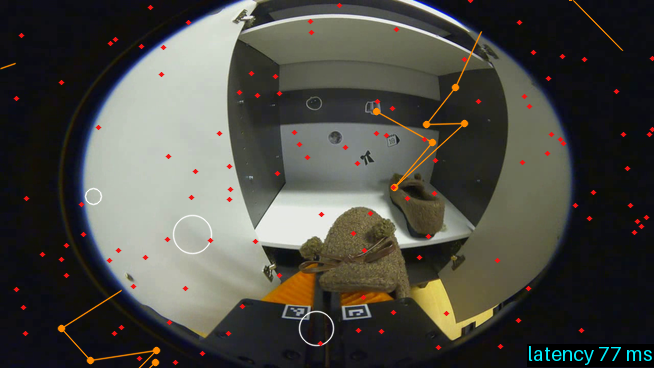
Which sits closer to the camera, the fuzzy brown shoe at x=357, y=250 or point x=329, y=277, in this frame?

The closer one is point x=329, y=277.

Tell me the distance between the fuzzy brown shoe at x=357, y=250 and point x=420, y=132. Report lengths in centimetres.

That's roughly 46.3 cm.

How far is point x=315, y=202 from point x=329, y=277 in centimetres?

Estimated: 30.6 cm.

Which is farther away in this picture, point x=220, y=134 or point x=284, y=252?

The more distant is point x=284, y=252.

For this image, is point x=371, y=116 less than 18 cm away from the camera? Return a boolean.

false

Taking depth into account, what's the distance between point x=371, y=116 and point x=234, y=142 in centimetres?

About 35.9 cm apart.

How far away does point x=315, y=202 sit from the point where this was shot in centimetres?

It's roughly 40.2 cm from the lens.

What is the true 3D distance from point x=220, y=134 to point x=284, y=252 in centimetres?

Somewhere around 43.4 cm.

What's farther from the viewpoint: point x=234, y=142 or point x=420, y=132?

Point x=420, y=132, I'd say.

